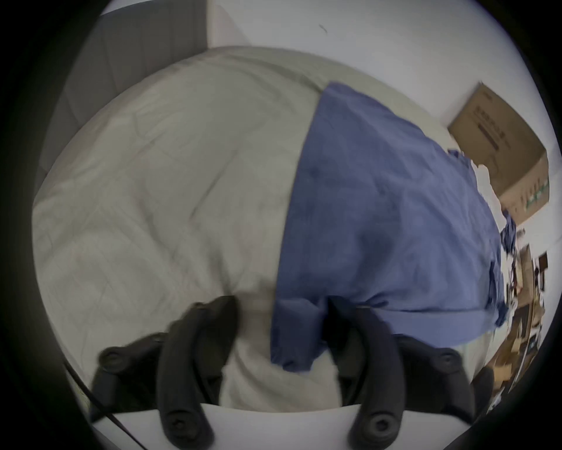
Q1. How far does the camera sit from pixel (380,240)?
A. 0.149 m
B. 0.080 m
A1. A. 0.149 m

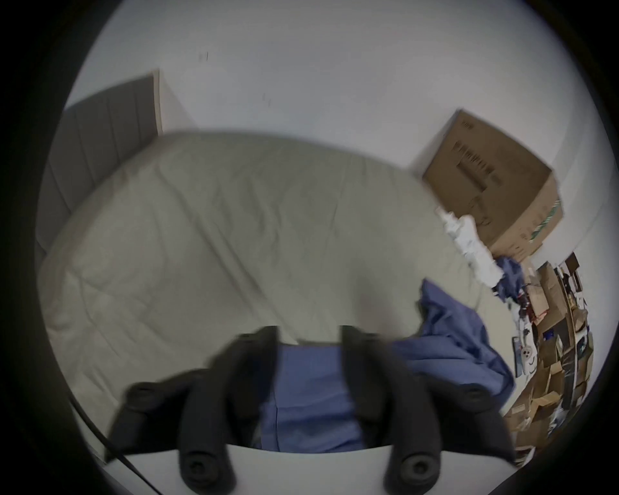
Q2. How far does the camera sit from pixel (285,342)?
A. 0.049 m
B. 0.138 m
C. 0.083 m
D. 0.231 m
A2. D. 0.231 m

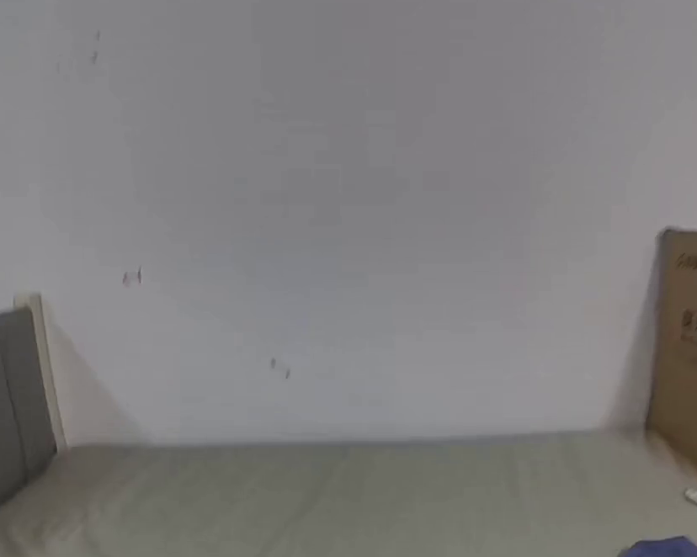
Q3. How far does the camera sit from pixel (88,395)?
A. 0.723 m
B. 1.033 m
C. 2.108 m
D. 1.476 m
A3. B. 1.033 m

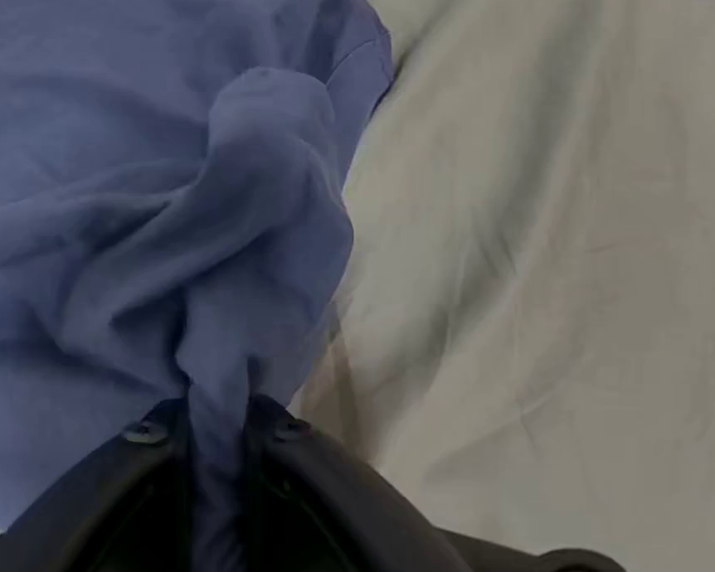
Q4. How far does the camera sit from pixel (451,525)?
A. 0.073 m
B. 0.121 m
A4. B. 0.121 m

